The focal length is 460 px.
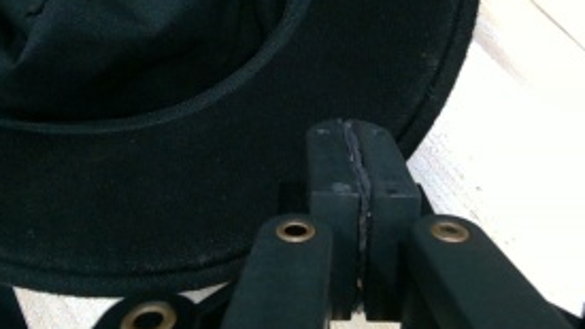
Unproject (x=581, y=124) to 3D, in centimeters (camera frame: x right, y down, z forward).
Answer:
(10.7, -1.5, 16.7)

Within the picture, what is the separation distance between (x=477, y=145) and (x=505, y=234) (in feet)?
0.11

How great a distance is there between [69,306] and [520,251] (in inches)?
6.05

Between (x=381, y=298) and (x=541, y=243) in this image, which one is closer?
(x=381, y=298)

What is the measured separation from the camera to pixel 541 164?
6.45 inches

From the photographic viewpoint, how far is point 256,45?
0.19 meters

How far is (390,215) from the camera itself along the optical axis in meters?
0.08

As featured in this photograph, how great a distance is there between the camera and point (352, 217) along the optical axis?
7.9cm

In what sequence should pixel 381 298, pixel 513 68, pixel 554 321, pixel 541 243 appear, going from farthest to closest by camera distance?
1. pixel 513 68
2. pixel 541 243
3. pixel 381 298
4. pixel 554 321

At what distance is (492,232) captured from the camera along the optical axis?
158 millimetres

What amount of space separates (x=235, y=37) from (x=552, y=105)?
0.420 ft

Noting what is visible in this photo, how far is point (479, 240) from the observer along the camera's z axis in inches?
2.71

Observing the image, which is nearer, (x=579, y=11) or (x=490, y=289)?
(x=490, y=289)

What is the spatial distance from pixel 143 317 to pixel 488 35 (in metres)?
0.17

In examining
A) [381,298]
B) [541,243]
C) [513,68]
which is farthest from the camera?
[513,68]

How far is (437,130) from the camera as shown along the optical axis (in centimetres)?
17.1

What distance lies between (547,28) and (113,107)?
181 millimetres

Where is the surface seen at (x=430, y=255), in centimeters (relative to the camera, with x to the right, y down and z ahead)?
(2.0, 1.3, 6.6)

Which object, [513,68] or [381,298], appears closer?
[381,298]

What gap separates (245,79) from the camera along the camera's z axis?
0.603 ft

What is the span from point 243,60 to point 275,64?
1.8 cm

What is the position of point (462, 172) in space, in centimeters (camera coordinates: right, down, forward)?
(6.1, 0.3, 16.5)

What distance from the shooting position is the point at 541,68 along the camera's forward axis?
0.576 feet
